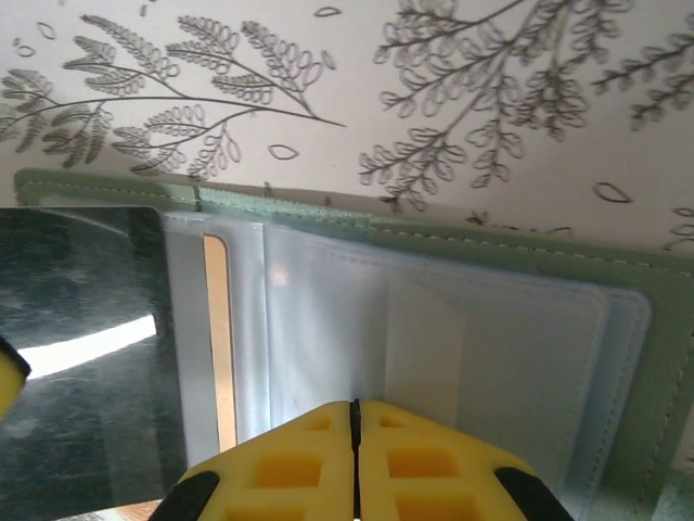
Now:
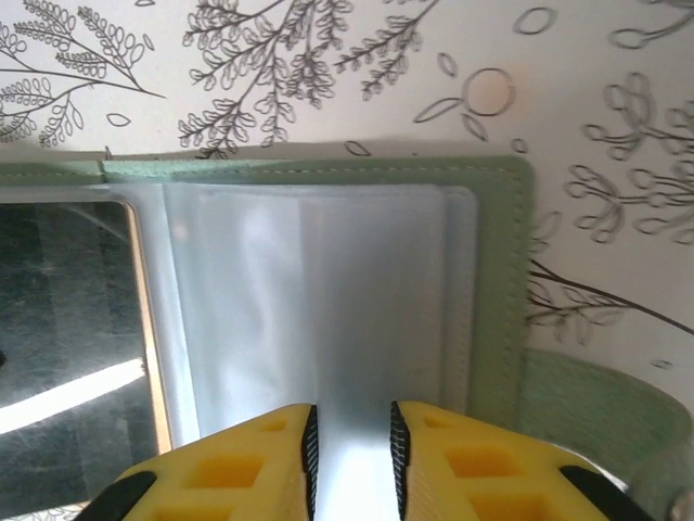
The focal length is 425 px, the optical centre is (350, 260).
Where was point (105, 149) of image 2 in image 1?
[264, 185]
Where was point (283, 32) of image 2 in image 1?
[519, 42]
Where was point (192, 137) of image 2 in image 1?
[377, 173]
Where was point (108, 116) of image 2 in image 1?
[271, 148]
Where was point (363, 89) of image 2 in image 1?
[633, 116]
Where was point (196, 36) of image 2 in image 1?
[394, 51]
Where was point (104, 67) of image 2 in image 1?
[270, 92]
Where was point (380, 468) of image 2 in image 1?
out of view
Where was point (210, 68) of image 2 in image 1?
[410, 91]
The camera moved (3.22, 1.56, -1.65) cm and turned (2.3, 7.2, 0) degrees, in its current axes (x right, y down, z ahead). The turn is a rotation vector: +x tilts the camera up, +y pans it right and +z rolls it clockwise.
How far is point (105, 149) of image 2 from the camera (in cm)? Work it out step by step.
Same point in image 1: (264, 185)
Lens distortion: small
With the camera's turn undone = (264, 185) rotated by (-2.3, -7.2, 0) degrees = (207, 200)
Parallax in x = 207 − 105 = 102 px
Pixels from centre = 207 − 350 = -143 px
Depth = (focal length × move right − pixels from centre × move ahead) / parallax = (425 × 3.22 − (-143) × (-1.65)) / 102 = (1368.5 − 235.95) / 102 = 1132.55 / 102 = 11.1 cm
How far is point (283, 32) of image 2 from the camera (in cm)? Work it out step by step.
Same point in image 1: (519, 42)
Lens distortion: small
With the camera's turn undone = (519, 42) rotated by (-2.3, -7.2, 0) degrees = (457, 71)
Parallax in x = 457 − 283 = 174 px
Pixels from centre = 457 − 350 = 107 px
Depth = (focal length × move right − pixels from centre × move ahead) / parallax = (425 × 3.22 − 107 × (-1.65)) / 174 = (1368.5 − (-176.55)) / 174 = 1545.05 / 174 = 8.9 cm
